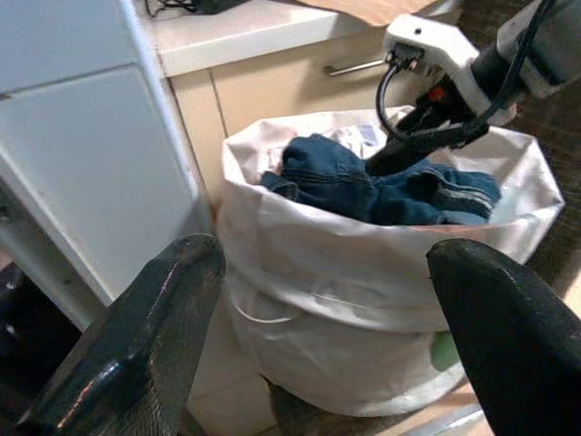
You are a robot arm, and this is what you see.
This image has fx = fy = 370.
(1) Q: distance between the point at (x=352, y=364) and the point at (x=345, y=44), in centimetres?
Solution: approximately 47.9 centimetres
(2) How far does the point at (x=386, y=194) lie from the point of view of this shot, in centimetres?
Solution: approximately 38.5 centimetres
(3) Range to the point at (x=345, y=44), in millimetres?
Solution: approximately 587 millimetres
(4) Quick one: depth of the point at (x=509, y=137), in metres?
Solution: approximately 0.448 metres
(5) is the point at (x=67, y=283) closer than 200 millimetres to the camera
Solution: no
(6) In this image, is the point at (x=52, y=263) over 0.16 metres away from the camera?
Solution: yes
